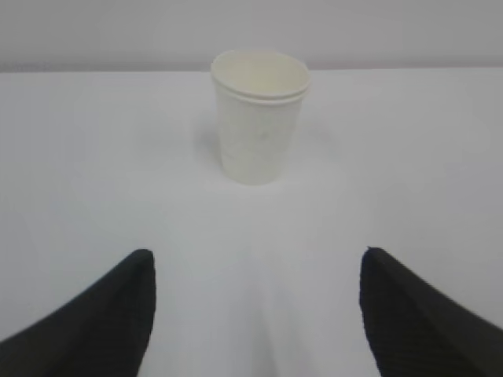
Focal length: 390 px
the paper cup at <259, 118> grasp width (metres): 0.063
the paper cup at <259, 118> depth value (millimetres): 271
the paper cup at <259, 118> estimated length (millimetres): 107
